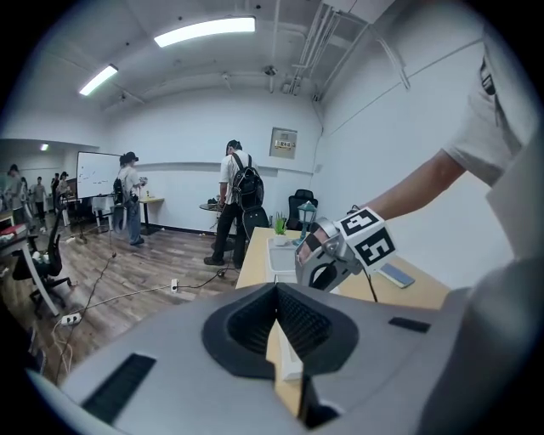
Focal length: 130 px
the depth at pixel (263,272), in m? Approx. 0.46 m
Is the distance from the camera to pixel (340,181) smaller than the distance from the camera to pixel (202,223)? Yep
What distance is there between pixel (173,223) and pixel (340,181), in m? Approx. 3.23 m
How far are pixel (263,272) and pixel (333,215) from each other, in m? Approx. 1.48 m
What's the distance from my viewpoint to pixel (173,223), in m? Approx. 2.39 m
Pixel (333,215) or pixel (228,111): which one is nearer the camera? Pixel (333,215)
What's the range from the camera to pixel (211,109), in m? Approx. 1.88 m
